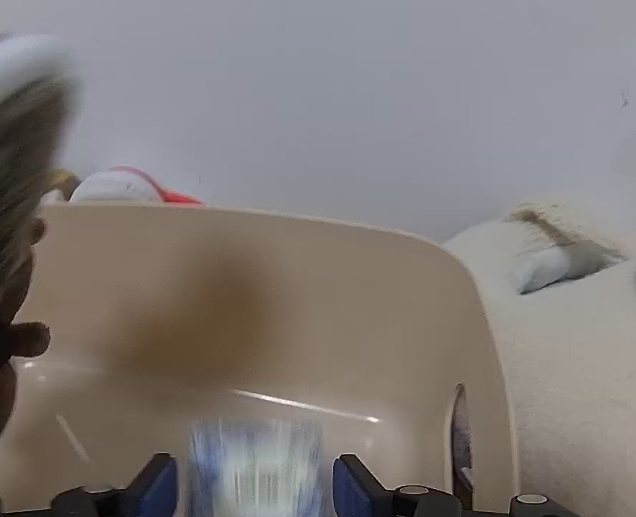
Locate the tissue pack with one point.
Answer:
[257, 512]

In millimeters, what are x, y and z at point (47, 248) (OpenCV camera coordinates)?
(-160, -9, 285)

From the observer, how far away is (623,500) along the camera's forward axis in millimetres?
163

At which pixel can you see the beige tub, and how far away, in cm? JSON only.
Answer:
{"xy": [472, 300], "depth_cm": 22.1}

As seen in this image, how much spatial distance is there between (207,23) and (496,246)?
10.84 inches

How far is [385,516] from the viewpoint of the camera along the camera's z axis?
0.090 m

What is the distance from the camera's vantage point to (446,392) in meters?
0.241

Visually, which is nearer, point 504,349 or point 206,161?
point 504,349

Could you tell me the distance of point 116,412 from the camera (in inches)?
11.47

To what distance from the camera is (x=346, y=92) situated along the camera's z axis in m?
0.404

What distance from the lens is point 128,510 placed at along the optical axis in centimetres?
8.4

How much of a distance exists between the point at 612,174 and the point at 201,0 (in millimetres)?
362

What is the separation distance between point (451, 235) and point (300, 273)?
0.689 feet

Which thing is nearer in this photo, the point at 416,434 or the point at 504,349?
the point at 504,349

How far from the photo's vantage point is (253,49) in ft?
1.294

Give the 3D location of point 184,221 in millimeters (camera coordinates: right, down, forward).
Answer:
(-71, -21, 276)

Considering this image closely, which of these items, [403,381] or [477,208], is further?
[477,208]

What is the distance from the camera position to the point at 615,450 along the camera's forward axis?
171 mm

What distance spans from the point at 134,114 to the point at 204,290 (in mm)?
225
